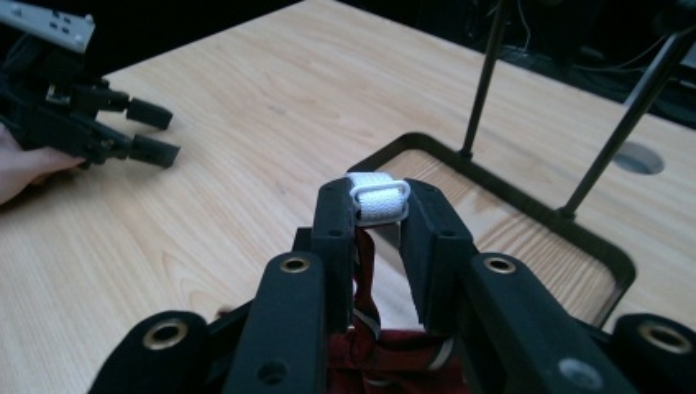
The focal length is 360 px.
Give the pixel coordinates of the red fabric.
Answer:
(370, 361)

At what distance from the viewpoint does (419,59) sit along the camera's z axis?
478 millimetres

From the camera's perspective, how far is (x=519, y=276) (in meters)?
0.066

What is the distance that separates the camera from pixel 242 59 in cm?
49.1

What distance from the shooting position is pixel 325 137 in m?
0.373

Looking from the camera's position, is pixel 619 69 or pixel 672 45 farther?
pixel 619 69

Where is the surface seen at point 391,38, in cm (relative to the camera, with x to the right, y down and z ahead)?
(6.5, -23.2, 52.3)

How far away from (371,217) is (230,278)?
0.197 metres

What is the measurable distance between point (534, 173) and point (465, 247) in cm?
29.8

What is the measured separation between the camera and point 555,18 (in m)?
1.471

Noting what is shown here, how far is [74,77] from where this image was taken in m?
0.314

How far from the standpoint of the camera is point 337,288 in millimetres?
78

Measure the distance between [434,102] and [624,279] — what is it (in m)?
0.253

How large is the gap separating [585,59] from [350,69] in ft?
5.765

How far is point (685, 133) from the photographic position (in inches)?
14.38

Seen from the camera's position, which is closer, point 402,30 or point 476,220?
point 476,220

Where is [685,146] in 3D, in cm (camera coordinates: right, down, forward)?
(33.6, -4.9, 35.3)

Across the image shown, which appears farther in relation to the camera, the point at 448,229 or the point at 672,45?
the point at 672,45
